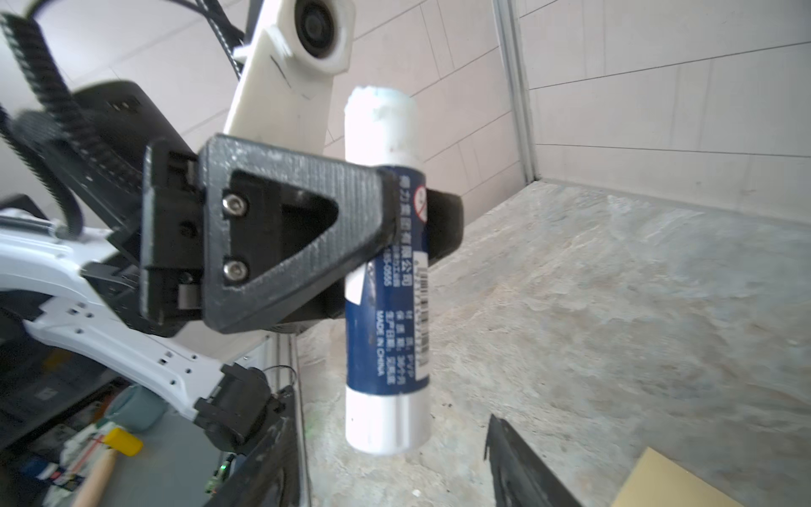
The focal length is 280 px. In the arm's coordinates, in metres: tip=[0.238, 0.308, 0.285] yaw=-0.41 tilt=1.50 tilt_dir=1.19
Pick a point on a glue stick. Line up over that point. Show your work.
Glue stick: pixel (385, 351)
Spot straight below the gripper: (387, 436)
Gap right in the image ≈ 0.014 m
Gap up in the image ≈ 0.001 m
Image right, in the arm's axes = (cos(yaw), sin(yaw)) = (cos(-0.41), sin(-0.41)) = (0.917, -0.399)
Image up, in the arm's axes = (-sin(yaw), cos(yaw)) = (0.399, 0.917)
Move = gap right × image right + gap up × image up = 0.014 × (0.917, -0.399) + 0.001 × (0.399, 0.917) = (0.013, -0.005) m
Target = tip + move = (0.238, 0.308) + (0.013, -0.005) = (0.251, 0.303) m
Length of the move = √(0.013² + (-0.005)²) = 0.014 m
Already lined up (within 0.02 m)? 0.014 < 0.02, so yes
